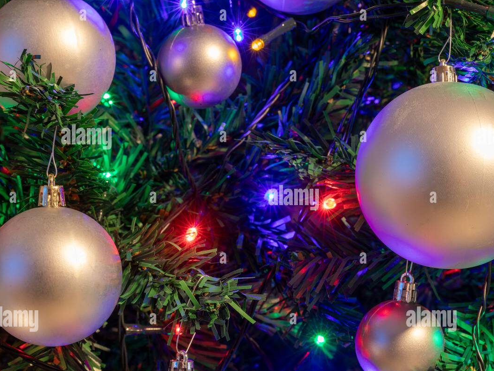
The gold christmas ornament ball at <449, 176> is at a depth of 37 cm.
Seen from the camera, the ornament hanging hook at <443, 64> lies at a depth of 41 cm.
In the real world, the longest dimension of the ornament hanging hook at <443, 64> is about 3 cm.
